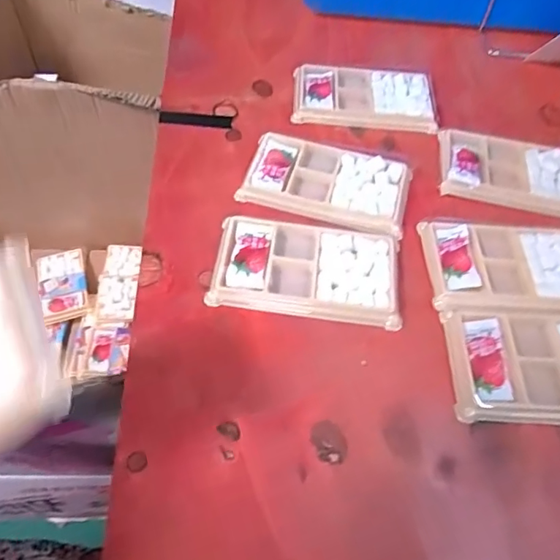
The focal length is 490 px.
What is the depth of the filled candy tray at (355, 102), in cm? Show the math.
Edges: (294, 93), (435, 103)
Actual size ≈ 13.7 cm
Apparent size = sqrt((435 - 294)^2 + (103 - 93)^2) = 141 px
Depth = focal length * actual size / apparent size = 490 * 13.7 / 141 = 47.6 cm
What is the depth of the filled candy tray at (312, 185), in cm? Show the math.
Edges: (249, 165), (406, 202)
Actual size ≈ 13.5 cm
Apparent size = sqrt((406 - 249)^2 + (202 - 165)^2) = 161 px
Depth = focal length * actual size / apparent size = 490 * 13.5 / 161 = 41.1 cm
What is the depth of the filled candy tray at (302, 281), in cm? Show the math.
Edges: (215, 261), (398, 286)
Actual size ≈ 13.7 cm
Apparent size = sqrt((398 - 215)^2 + (286 - 261)^2) = 185 px
Depth = focal length * actual size / apparent size = 490 * 13.7 / 185 = 36.3 cm
